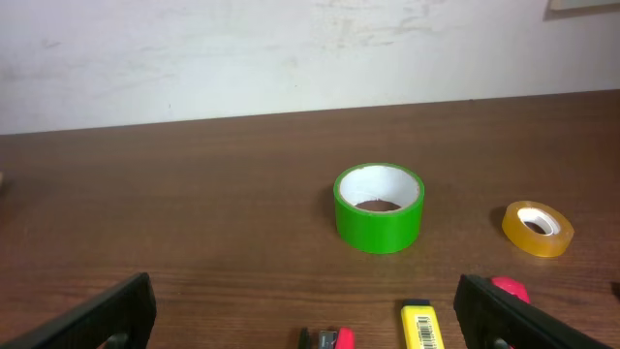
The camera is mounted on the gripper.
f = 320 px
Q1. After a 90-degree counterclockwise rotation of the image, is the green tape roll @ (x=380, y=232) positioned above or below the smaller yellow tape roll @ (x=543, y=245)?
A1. below

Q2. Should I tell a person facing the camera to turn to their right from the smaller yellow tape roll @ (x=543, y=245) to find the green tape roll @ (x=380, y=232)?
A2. yes

